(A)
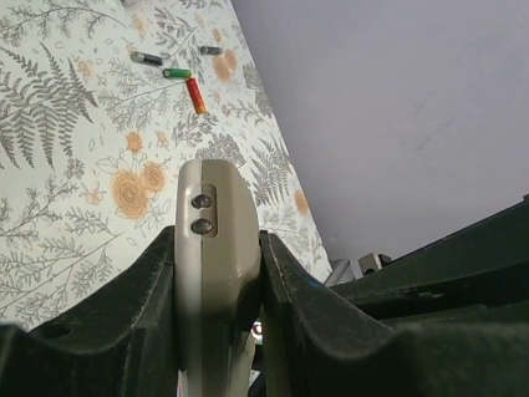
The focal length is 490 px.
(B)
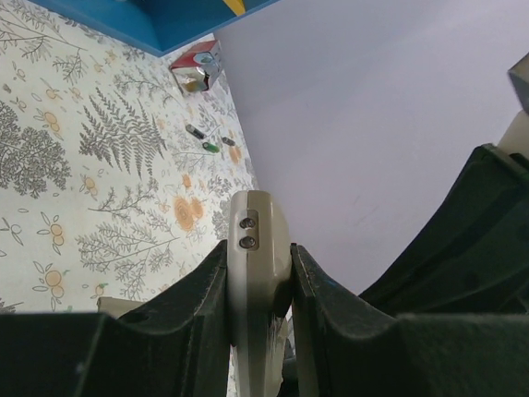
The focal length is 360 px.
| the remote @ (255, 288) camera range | 108 millimetres |
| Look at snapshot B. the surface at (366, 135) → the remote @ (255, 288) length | 744 millimetres |
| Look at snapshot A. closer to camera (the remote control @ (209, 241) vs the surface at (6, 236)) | The remote control @ (209, 241) |
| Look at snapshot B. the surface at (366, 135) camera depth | 797 millimetres |
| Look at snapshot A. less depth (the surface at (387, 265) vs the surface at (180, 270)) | The surface at (180, 270) |
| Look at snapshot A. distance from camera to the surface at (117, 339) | 68 millimetres |
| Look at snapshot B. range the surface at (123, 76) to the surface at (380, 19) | 605 millimetres |
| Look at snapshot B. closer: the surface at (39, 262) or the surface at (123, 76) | The surface at (39, 262) |
